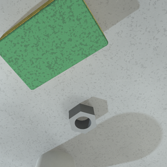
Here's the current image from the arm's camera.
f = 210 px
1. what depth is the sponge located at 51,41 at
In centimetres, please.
19.1 cm
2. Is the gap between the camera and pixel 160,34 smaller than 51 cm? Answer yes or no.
yes
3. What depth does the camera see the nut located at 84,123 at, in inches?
11.0 in
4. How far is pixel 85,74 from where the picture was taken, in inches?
9.9 in
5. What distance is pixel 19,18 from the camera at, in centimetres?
21.2 cm
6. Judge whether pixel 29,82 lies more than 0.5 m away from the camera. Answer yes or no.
no
